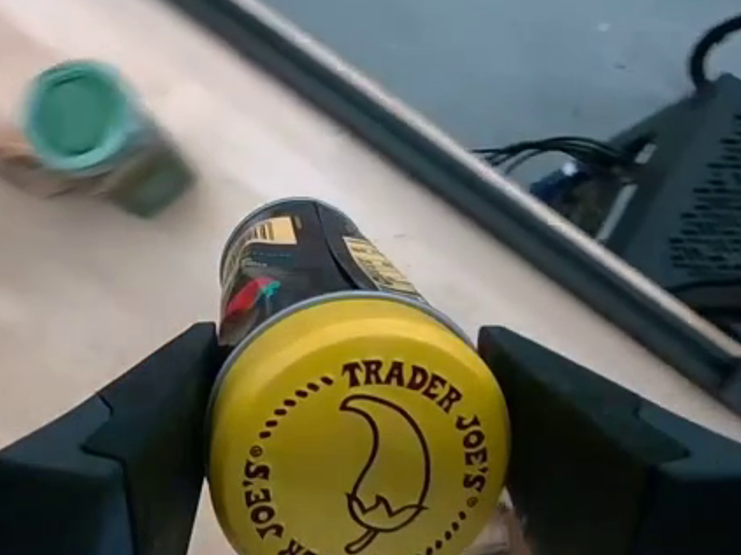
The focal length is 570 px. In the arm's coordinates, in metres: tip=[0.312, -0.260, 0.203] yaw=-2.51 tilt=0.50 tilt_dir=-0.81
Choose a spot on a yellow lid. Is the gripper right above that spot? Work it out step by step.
Yellow lid: pixel (359, 422)
Going straight down, the gripper lands at: (352, 343)
Offset right in the image: about 0.000 m
Offset up in the image: about -0.010 m
Image right, in the arm's axes = (cos(yaw), sin(yaw)) = (cos(-2.51), sin(-2.51)) = (-0.807, -0.590)
Image up, in the arm's axes = (-sin(yaw), cos(yaw)) = (0.590, -0.807)
Move = offset right * image right + offset up * image up = 0.000 * (-0.807, -0.590) + (-0.010) * (0.590, -0.807) = (-0.006, 0.008) m
New position = tip + move = (0.312, -0.260) + (-0.006, 0.008) = (0.306, -0.252) m
Length of the move = sqrt((-0.006)^2 + 0.008^2) = 0.010 m
Lined up (within 0.02 m)? 0.010 < 0.02, so yes
